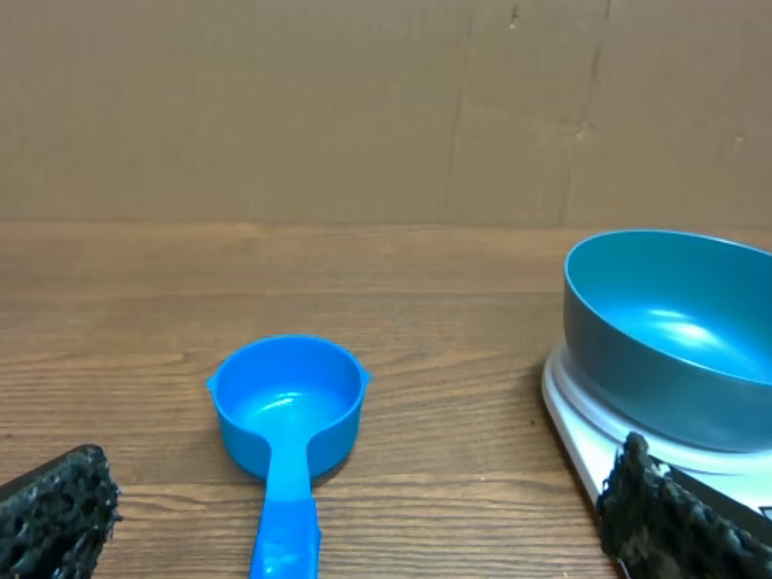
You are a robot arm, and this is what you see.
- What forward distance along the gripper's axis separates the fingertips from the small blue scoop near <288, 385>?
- 21.0 cm
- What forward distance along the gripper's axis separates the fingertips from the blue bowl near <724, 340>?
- 23.5 cm
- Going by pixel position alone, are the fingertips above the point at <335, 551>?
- yes
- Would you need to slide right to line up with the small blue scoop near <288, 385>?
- no
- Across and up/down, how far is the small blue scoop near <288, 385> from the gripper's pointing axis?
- left by 5.3 cm and down by 13.5 cm
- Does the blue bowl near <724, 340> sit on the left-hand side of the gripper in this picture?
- no
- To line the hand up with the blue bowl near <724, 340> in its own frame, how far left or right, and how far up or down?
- right by 24.4 cm and down by 11.5 cm
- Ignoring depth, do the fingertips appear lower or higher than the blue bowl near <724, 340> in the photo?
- lower
